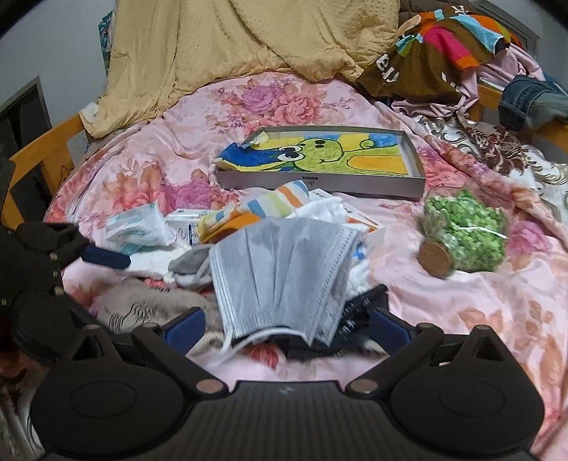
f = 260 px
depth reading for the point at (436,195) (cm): 31.4
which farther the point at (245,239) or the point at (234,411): point at (245,239)
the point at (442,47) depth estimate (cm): 45.1
